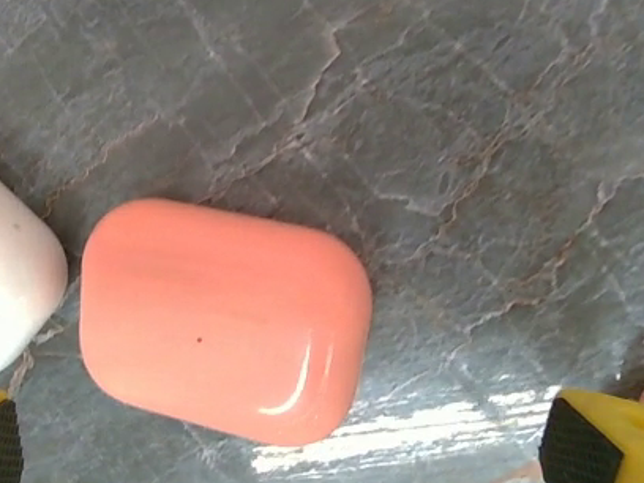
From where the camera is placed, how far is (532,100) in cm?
11.6

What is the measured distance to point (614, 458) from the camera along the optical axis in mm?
80

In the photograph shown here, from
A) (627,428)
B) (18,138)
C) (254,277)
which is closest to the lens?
(627,428)

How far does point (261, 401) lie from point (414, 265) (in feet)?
0.133

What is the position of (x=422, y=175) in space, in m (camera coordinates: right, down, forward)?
(0.020, -0.013, 0.124)

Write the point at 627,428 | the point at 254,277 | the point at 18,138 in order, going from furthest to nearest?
1. the point at 18,138
2. the point at 254,277
3. the point at 627,428

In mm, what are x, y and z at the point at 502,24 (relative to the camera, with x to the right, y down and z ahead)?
(34, -40, 114)

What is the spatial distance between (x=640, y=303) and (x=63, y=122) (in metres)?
0.126

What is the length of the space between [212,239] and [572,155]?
7.0 cm

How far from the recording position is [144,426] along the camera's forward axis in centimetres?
15.1

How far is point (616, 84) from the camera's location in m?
0.113

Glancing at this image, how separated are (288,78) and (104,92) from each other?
0.042 m

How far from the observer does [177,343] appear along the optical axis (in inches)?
4.69

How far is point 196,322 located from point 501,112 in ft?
0.230

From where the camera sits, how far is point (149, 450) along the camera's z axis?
15.2 centimetres

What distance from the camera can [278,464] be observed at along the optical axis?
0.146 meters

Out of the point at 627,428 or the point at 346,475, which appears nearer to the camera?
the point at 627,428

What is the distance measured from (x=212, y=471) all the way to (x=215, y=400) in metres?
0.038

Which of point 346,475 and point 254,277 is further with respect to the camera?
point 346,475

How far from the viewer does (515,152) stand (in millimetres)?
119

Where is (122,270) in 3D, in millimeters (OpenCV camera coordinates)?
(-40, 6, 121)

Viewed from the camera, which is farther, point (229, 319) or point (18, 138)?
point (18, 138)

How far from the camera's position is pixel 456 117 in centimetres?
12.0
